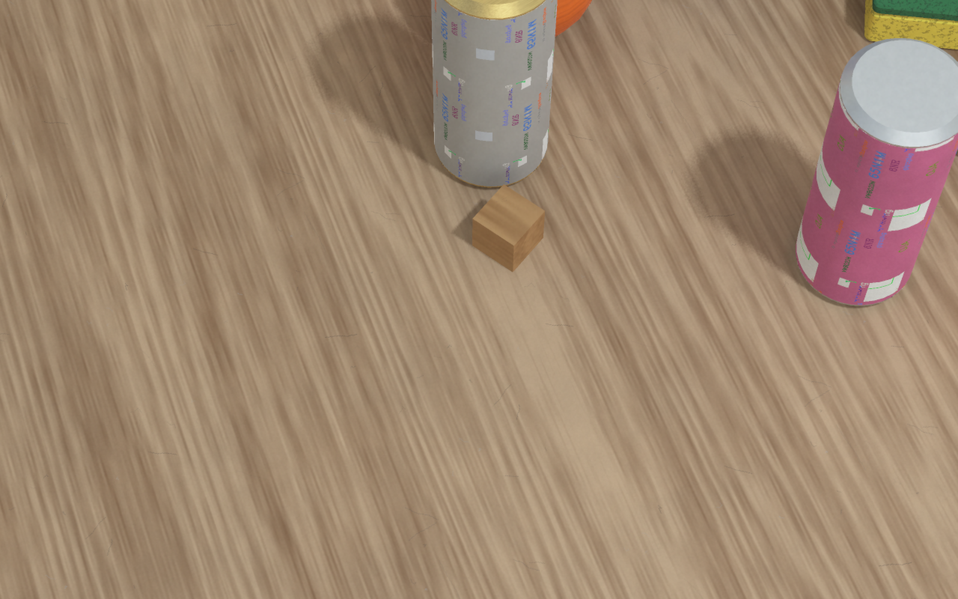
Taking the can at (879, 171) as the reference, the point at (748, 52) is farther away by 17 cm.
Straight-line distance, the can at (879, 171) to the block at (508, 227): 17 cm.
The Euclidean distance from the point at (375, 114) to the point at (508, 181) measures 8 cm.
